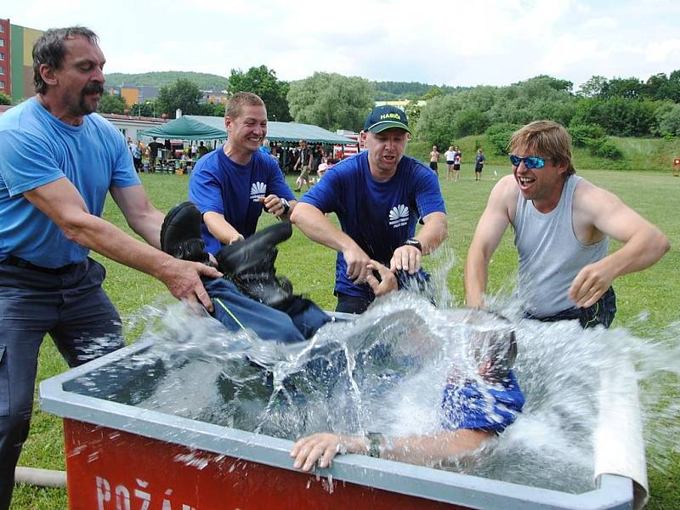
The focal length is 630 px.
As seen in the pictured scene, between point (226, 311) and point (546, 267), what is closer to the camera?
point (226, 311)

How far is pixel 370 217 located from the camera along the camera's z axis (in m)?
3.85

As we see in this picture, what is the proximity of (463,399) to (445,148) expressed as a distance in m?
52.7

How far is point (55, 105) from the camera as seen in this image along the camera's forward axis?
290 centimetres

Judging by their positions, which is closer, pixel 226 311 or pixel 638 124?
pixel 226 311

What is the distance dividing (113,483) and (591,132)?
54.7m

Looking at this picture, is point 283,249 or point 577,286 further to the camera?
point 283,249

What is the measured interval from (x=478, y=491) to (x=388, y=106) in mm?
2590

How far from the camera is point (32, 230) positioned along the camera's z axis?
285 cm

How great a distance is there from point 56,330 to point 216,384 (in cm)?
86

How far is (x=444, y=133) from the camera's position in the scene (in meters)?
56.6

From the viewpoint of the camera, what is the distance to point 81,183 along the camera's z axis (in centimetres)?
305

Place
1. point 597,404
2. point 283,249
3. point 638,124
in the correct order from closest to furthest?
point 597,404 → point 283,249 → point 638,124

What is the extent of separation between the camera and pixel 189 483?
6.91 feet

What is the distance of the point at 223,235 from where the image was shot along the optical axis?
3.81 m

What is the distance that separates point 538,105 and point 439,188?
68.5m

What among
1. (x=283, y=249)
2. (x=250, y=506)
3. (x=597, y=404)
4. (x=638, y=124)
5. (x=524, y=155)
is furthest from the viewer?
(x=638, y=124)

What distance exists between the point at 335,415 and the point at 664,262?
854cm

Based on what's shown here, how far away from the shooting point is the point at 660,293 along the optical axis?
755cm

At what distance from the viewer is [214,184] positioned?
4.24 metres

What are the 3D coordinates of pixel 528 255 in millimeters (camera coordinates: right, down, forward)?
(1051, 2, 3533)

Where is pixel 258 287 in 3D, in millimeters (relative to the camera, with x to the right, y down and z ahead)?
(-380, 153, 2967)

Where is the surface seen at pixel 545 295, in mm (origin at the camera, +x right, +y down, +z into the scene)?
(1117, 220, 3445)
